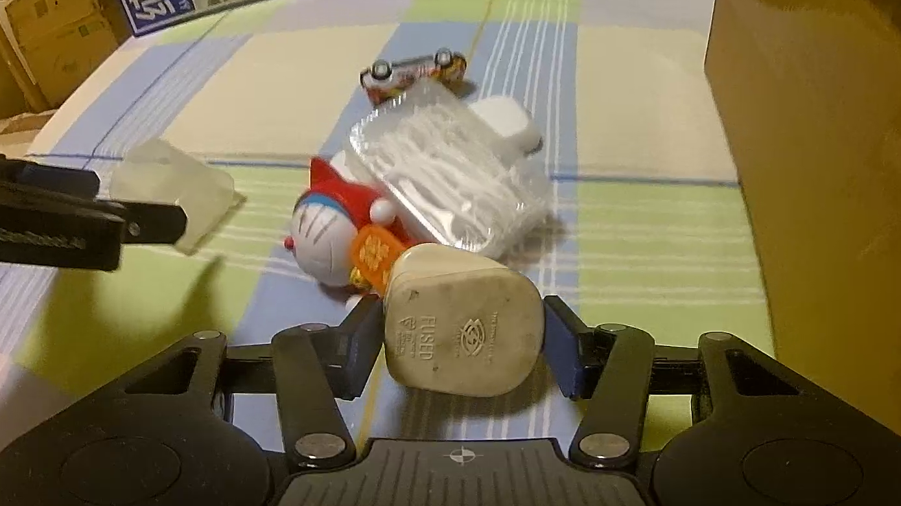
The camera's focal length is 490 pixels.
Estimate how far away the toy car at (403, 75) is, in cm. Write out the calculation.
Physical span ≈ 6.5 cm
Edges: (362, 86), (465, 59)
Span in pixels = √((465 - 362)² + (86 - 59)²) = 106 px
Distance = focal length × physical span / span in pixels = 490 × 6.5 / 106 = 30.0 cm
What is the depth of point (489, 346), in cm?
12.5
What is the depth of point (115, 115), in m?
0.344
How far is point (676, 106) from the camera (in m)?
0.280
